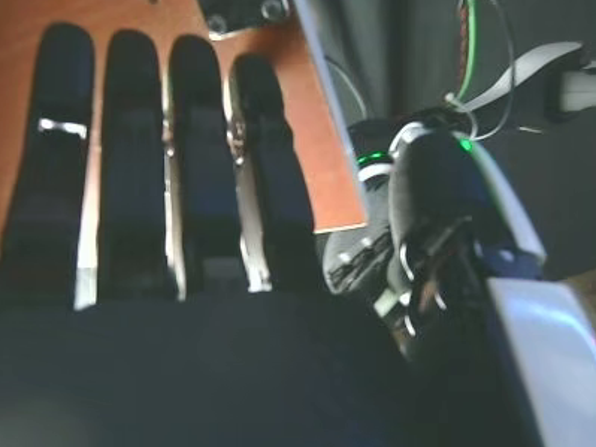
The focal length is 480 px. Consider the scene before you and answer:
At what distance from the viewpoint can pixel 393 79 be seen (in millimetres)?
820

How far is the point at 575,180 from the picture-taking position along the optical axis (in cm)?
96.6

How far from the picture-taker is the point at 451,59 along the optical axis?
2.709 ft

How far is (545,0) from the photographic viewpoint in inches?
31.03

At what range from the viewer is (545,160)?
93.8 cm

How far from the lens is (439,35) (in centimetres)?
80.1
